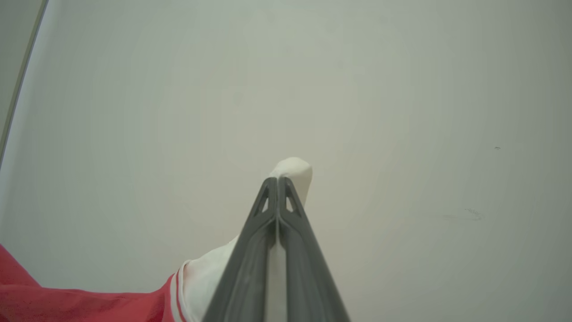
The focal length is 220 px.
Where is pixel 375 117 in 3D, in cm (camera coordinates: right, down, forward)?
(15.7, -7.3, 37.9)

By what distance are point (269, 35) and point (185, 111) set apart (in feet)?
0.772

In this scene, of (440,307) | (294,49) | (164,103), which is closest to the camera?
(440,307)

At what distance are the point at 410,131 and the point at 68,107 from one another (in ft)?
2.549

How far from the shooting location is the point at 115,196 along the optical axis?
494mm

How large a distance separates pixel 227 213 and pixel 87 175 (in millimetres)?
371

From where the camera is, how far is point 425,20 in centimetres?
39.1

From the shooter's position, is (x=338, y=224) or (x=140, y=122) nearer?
(x=338, y=224)

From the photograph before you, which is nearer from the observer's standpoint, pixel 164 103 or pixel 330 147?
pixel 330 147

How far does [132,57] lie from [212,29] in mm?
210

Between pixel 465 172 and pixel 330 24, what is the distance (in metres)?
0.355

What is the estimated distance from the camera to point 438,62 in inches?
14.77

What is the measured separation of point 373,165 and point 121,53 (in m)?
0.621

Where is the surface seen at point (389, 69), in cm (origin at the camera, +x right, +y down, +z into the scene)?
(18.6, -16.0, 38.6)

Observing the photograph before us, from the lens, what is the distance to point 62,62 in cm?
53.9

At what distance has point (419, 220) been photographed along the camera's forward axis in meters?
0.347

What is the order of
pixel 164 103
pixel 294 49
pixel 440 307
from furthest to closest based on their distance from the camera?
pixel 164 103 → pixel 294 49 → pixel 440 307

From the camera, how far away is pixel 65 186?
0.513 metres

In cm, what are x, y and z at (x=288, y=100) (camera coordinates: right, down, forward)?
(0.7, -11.0, 40.8)

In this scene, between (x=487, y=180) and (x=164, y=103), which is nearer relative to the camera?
(x=487, y=180)

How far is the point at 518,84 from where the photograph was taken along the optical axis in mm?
350

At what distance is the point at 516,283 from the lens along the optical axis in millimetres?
314

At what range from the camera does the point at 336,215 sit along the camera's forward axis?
0.367 m
